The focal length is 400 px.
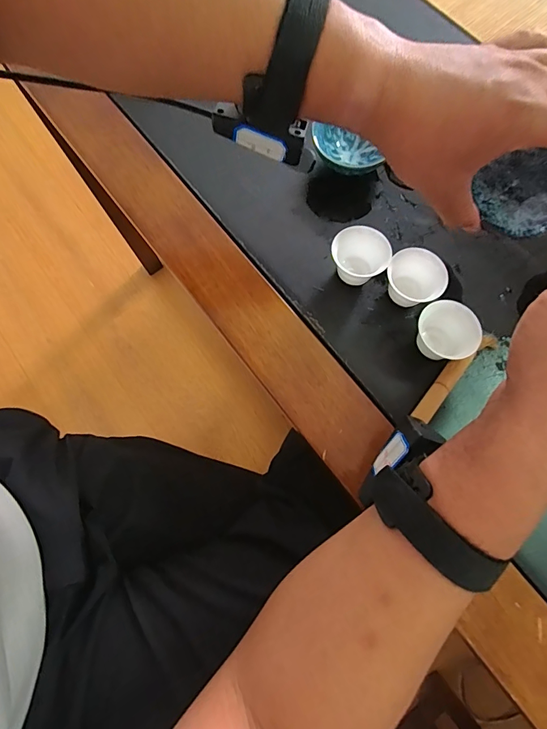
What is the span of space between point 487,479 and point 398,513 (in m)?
0.052

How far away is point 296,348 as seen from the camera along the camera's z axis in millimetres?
361

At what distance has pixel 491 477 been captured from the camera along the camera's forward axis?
19.9 centimetres

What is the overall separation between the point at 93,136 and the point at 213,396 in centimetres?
74.7

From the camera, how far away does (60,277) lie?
3.928 feet

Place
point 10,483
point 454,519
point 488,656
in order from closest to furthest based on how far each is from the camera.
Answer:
point 454,519 < point 488,656 < point 10,483

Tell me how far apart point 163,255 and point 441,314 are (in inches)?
10.59

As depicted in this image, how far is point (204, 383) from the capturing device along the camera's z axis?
1.103 meters

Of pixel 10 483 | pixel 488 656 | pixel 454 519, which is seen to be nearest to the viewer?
pixel 454 519

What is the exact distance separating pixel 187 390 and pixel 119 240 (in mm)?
511

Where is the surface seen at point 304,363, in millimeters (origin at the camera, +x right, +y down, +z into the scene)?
(28, -1, 357)

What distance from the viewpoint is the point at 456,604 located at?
0.214 metres

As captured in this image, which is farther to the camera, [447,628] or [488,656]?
[488,656]

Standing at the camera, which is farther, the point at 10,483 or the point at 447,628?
the point at 10,483

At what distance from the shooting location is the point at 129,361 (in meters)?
1.121

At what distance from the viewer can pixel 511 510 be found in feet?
0.635

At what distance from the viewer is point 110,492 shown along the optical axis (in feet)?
1.352

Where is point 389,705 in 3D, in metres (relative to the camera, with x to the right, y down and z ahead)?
(0.062, 0.183, 0.214)

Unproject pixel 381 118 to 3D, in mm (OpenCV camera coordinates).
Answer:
(68, -155, 252)

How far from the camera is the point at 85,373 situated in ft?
3.686

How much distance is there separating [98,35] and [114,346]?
98.9cm

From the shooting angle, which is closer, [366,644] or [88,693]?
[366,644]

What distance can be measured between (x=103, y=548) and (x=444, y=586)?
32.2 cm
